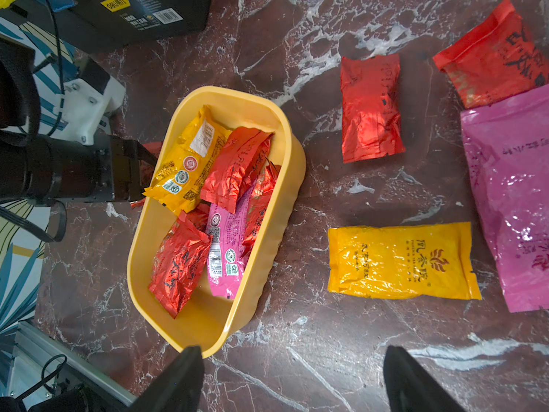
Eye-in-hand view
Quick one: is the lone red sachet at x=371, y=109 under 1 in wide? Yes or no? No.
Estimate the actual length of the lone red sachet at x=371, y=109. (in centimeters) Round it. 9
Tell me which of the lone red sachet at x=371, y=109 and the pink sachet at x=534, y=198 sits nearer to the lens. pink sachet
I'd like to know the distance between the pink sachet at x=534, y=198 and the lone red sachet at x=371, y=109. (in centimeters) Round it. 13
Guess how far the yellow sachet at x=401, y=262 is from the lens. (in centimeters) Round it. 20
